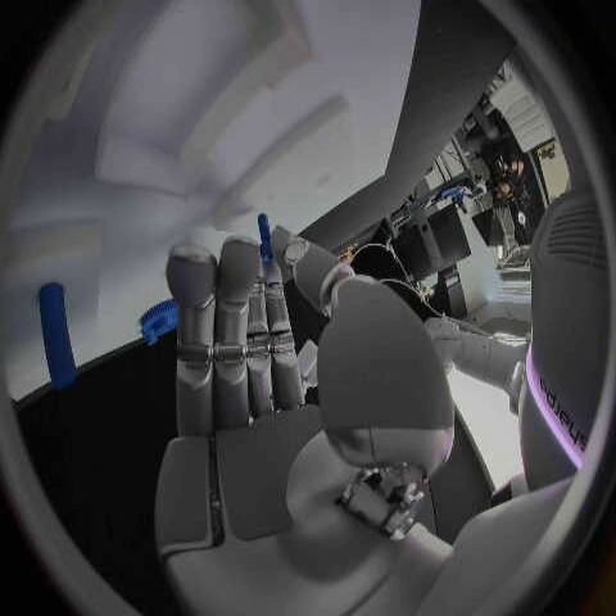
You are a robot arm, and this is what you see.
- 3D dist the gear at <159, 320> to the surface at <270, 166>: 0.198 metres
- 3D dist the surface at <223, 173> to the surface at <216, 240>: 0.065 metres
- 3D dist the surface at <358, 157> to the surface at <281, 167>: 0.081 metres
